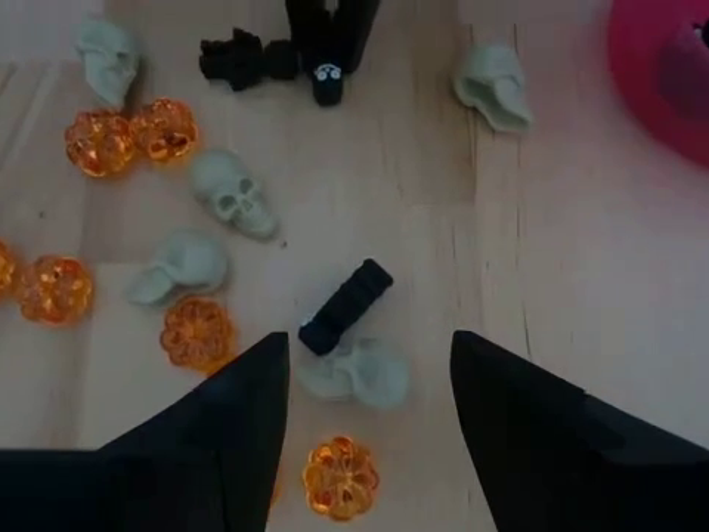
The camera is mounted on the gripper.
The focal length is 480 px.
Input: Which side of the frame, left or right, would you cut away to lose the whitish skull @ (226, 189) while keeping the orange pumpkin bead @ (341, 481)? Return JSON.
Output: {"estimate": "left"}
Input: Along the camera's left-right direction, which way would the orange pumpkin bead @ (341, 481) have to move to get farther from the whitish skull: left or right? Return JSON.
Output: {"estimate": "right"}
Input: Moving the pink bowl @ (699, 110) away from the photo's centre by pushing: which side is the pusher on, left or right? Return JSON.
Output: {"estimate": "left"}
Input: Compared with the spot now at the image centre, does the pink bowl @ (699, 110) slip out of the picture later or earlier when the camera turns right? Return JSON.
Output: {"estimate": "later"}
